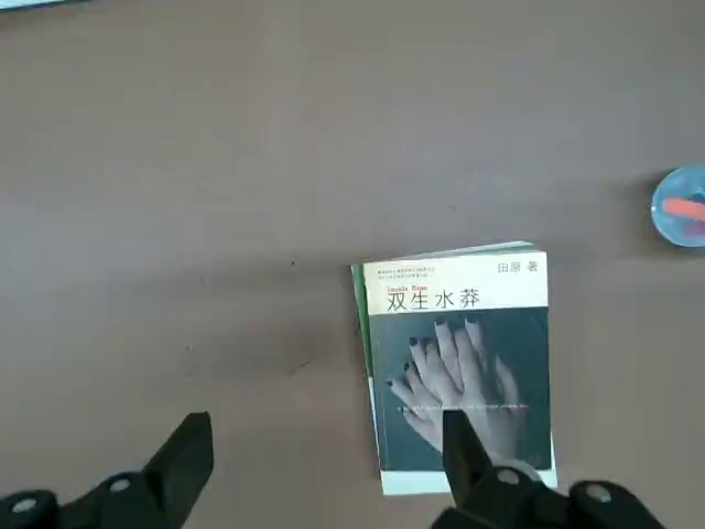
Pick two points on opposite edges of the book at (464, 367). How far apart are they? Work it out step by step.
Actual span ~ 17.1 cm
Edges: (367, 373), (547, 363)
Span in the image = sqrt((547 - 367)**2 + (373 - 363)**2) = 180 px
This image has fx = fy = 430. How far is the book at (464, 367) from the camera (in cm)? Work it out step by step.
Depth = focal length * actual span / span in the image = 430 * 17.1 / 180 = 40.9 cm
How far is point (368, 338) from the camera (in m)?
0.421
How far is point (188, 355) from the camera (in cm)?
48.1
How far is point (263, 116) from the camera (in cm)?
45.6
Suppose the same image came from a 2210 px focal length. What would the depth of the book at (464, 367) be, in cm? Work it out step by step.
Depth = focal length * actual span / span in the image = 2210 * 17.1 / 180 = 209.9 cm
